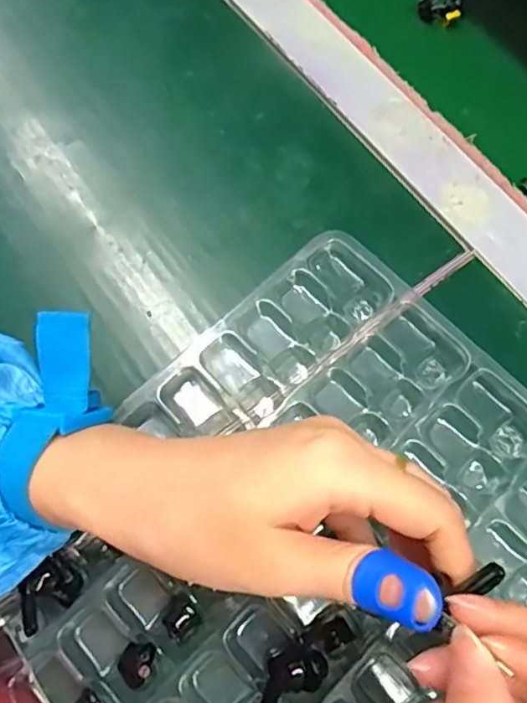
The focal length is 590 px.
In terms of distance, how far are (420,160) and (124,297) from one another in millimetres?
189

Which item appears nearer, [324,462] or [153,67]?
[324,462]

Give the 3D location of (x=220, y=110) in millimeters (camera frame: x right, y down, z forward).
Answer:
(-26, -147, 361)

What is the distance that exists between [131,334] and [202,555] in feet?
0.525

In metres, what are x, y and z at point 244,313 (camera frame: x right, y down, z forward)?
(-0.009, -0.019, 0.293)

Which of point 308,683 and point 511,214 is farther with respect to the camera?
point 511,214

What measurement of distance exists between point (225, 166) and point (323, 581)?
246 mm

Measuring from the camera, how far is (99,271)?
1.075ft

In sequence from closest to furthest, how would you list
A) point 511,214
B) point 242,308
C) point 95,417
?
point 95,417 < point 242,308 < point 511,214

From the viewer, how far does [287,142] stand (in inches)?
13.91

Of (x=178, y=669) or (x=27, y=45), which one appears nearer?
(x=178, y=669)

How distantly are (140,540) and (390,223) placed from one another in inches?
8.87

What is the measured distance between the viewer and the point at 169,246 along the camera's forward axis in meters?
0.336

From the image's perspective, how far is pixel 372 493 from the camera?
18.6cm

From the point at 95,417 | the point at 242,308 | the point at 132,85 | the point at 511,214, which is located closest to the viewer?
the point at 95,417

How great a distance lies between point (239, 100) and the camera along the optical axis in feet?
1.190

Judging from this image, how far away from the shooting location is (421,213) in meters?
0.334

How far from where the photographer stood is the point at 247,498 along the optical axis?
7.24 inches

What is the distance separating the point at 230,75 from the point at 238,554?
0.301 metres

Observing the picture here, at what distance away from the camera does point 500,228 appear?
33.1 centimetres

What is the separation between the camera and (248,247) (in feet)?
1.092

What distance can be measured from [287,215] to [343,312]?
2.82 inches

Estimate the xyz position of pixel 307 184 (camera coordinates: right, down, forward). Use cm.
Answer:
(2.6, -9.7, 34.4)
